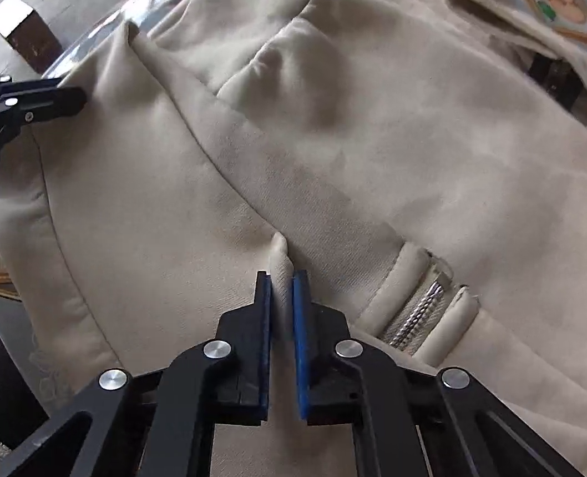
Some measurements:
(1) What's the range from the camera to point <331, 15>?
Solution: 156 millimeters.
(2) Please tell me the depth of point <373, 424> as seen from the camera.
Solution: 57 millimeters.
(3) I want to know how far point <96, 33> is from point <522, 176>.
Solution: 291 millimeters.
(4) Can you tell me whether point <101, 227> or point <96, 33> is closer to the camera?
Solution: Point <101, 227>.
(5) Compute the depth of point <155, 209> in camera coordinates.
Solution: 140 millimeters.
(6) Distance of point <92, 340> from the lens?
Solution: 130 millimeters.
(7) I need the actual distance from point <373, 424> to point <155, 209>, not the on-screen one.
Solution: 122 millimeters.
